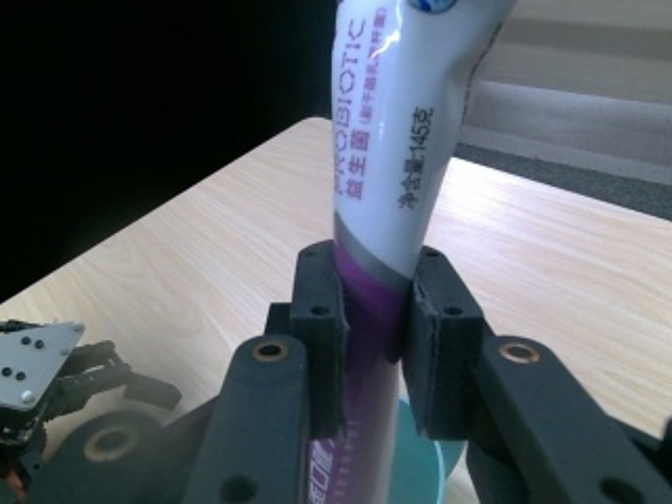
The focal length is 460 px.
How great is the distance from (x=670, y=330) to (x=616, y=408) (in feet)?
0.26

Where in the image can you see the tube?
(387, 190)

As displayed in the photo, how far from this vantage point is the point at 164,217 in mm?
577

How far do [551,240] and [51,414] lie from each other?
0.41 meters

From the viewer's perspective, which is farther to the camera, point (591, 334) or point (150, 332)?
point (150, 332)

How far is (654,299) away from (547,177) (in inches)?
51.22

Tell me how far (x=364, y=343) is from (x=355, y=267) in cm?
1.6

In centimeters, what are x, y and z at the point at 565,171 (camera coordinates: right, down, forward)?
(76.6, -27.0, 153.1)

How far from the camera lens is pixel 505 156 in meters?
1.67

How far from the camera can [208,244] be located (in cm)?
51.5

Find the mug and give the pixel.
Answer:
(418, 473)

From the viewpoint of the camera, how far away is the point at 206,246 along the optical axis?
51.4cm

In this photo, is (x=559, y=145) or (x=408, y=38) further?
(x=559, y=145)

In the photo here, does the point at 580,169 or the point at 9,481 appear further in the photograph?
the point at 580,169

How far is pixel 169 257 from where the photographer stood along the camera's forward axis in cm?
51.2

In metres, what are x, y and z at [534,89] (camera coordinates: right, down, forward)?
(0.638, -0.524, 1.475)

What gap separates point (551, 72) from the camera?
1395 millimetres

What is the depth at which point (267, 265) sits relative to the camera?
1.535ft

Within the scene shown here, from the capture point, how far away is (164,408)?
0.36 meters
